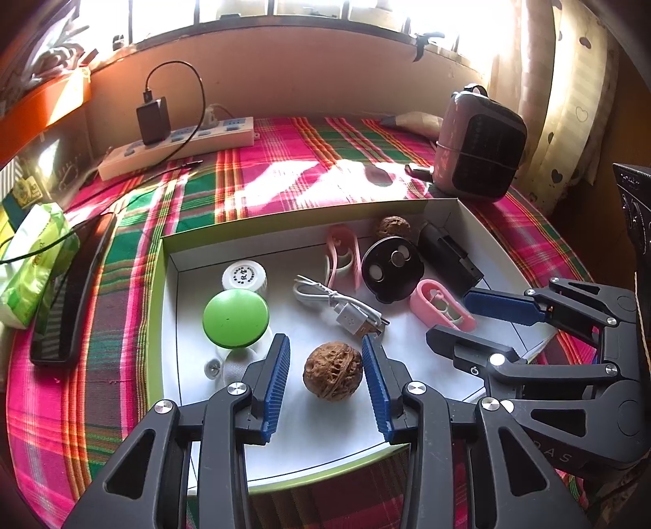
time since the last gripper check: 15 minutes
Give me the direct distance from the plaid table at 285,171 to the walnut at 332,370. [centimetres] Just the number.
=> 22.1
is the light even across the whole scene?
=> no, bright sunlight from the window leaves glare on part of the cloth while other areas are in shadow.
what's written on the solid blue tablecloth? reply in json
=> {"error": "the tablecloth isn't solid blue, it's a multicoloured plaid with lots of pink and green"}
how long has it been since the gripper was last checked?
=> it's been 15 minutes since the last gripper check.
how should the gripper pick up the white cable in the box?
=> grip it gently by the solid plug end and lift slowly so the thin cord doesn't snag or get strained.
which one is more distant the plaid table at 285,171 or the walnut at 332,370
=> plaid table
